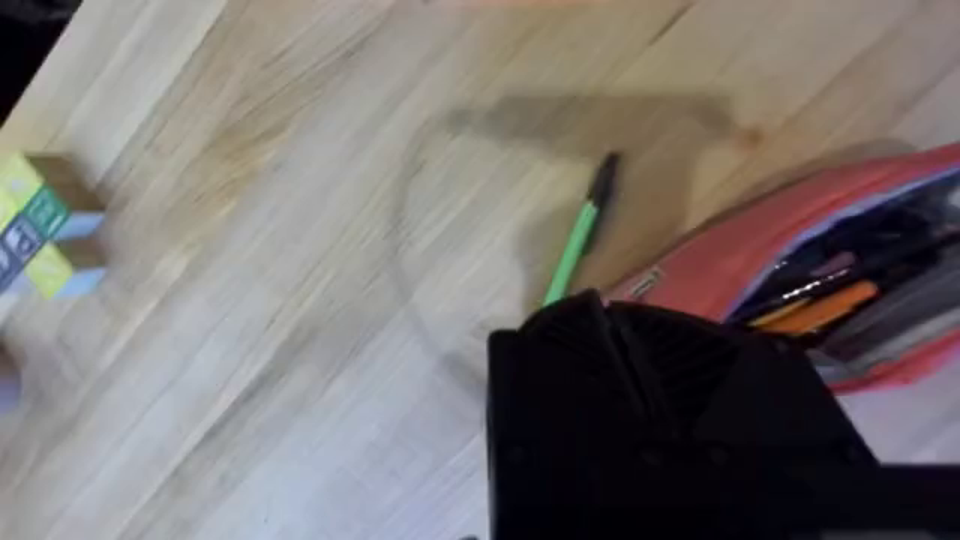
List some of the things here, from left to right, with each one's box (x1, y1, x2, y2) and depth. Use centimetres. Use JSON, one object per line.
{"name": "small colorful box", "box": [0, 153, 104, 298], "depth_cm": 38.2}
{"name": "green pen", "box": [543, 153, 621, 306], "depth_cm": 34.6}
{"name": "red pencil case", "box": [608, 144, 960, 393], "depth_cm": 26.3}
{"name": "orange pen", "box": [760, 280, 879, 336], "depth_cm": 30.3}

